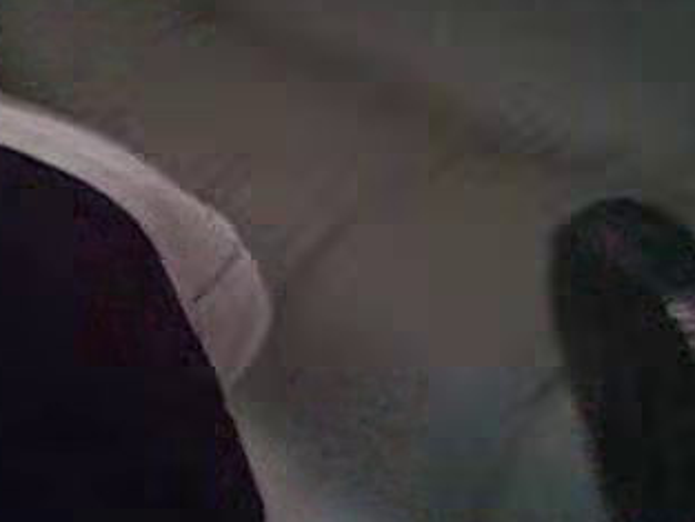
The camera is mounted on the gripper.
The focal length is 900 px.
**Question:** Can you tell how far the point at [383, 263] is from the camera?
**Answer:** 18.5 inches.

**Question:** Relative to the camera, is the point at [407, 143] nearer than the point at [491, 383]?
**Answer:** No.

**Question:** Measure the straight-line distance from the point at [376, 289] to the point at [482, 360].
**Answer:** 2.5 inches.

